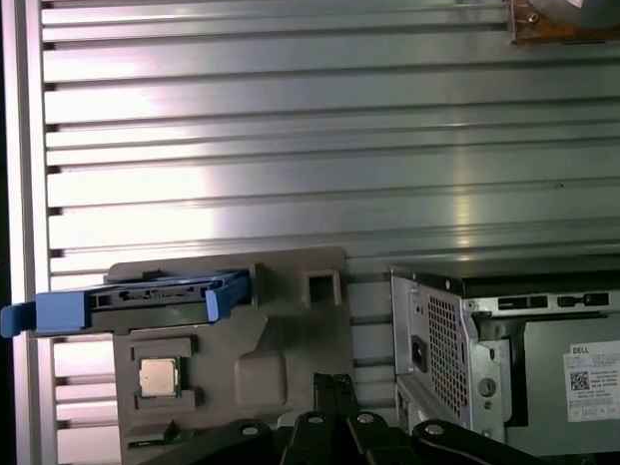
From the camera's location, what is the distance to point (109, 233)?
1.215ft

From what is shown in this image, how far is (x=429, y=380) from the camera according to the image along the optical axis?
1.010 ft

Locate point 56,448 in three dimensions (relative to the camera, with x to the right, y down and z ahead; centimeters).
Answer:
(-23.6, 20.1, 36.2)

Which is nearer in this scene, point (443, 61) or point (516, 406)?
point (516, 406)

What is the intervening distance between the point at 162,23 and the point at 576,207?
1.445 ft

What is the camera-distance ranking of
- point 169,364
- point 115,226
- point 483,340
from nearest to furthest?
point 483,340 < point 169,364 < point 115,226

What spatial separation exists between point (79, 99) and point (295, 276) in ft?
0.875

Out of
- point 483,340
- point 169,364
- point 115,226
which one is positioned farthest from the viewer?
point 115,226

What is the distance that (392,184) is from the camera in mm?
377

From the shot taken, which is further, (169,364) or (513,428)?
(169,364)

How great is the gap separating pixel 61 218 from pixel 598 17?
1.761 feet

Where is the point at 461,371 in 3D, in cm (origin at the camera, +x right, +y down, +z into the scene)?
(8.4, 7.7, 21.8)

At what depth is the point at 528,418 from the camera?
213 millimetres

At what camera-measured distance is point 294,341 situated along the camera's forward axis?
36.4 centimetres

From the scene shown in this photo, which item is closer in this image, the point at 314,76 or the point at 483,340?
the point at 483,340

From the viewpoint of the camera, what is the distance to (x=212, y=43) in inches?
14.91

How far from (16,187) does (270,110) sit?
250 mm

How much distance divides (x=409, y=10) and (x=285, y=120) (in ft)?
0.535

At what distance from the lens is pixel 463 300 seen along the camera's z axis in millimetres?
206

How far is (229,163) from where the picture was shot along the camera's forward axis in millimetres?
375

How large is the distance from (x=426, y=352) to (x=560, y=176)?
22.5cm

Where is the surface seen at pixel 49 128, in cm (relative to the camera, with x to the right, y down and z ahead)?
(-25.0, -10.0, 37.5)

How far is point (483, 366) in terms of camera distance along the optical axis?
7.90 inches
